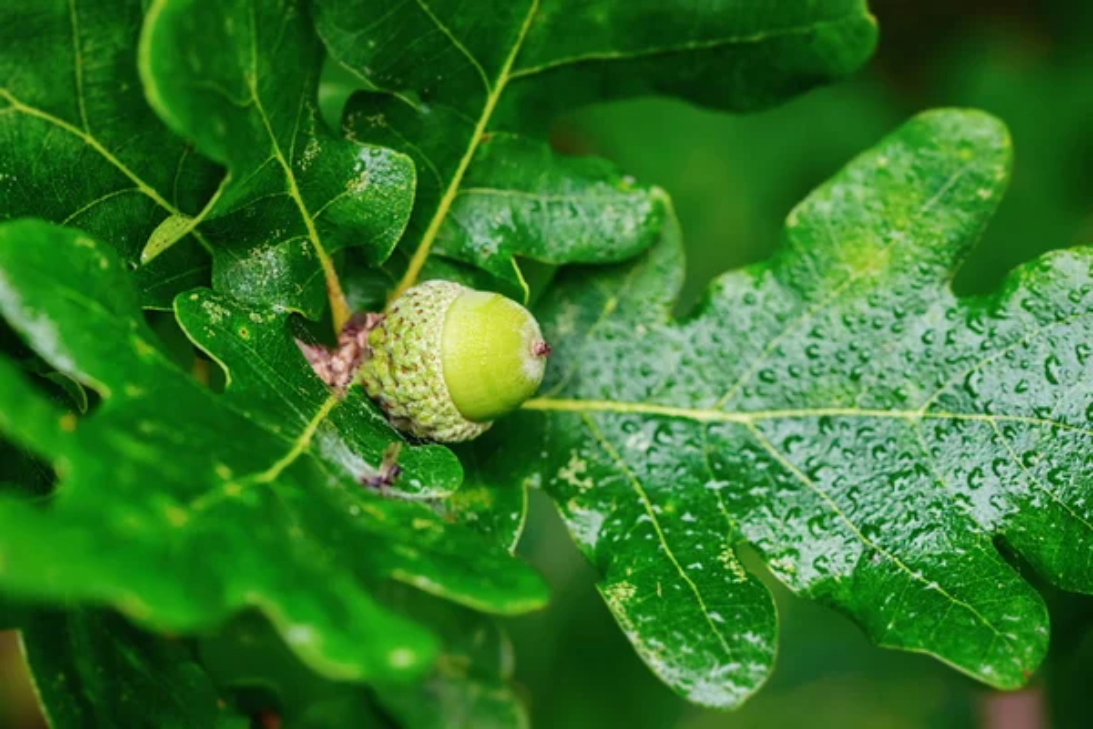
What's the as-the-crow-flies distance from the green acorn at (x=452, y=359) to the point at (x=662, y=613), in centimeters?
That's roughly 3.5 centimeters.

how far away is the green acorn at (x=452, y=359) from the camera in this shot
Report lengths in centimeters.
18.4 centimeters, roughly.

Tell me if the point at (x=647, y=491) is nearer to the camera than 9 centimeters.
no

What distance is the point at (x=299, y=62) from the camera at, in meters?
It's 0.180 meters away.

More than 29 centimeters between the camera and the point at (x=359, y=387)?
no

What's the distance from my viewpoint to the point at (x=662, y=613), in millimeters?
It's roughly 184 millimeters from the lens.

